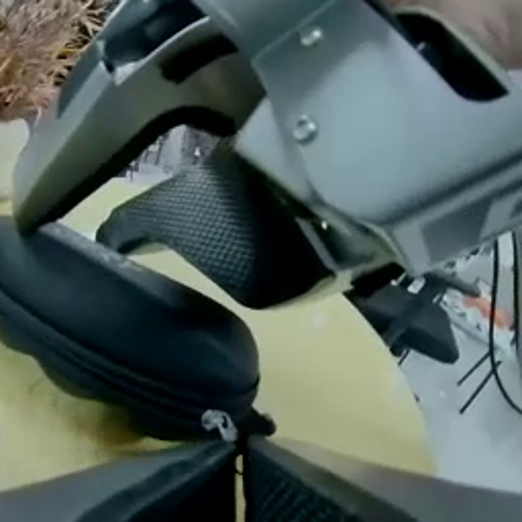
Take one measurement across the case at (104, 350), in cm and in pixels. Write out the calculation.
Actual size ≈ 5.4 cm
Endpoints: (81, 396), (149, 268)
Apparent size = √((149 - 81)² + (396 - 268)²) = 145 px
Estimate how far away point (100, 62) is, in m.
0.09
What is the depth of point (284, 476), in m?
0.07
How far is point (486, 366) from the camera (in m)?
1.60
